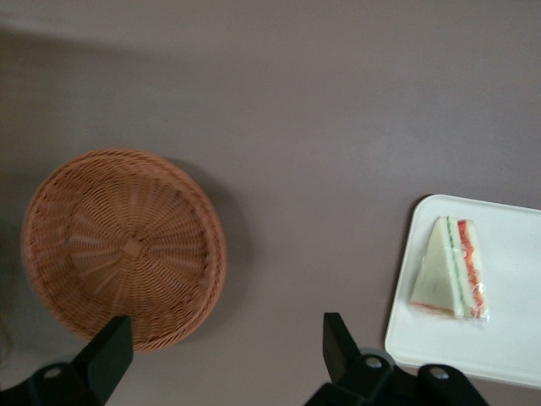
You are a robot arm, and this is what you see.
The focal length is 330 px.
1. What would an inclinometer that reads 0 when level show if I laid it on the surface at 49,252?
62°
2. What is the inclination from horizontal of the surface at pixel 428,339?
0°
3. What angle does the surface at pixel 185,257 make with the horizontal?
1°
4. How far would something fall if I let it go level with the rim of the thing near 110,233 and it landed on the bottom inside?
0.046 m
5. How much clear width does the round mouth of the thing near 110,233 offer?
0.268 m
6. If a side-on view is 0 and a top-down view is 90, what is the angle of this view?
82°
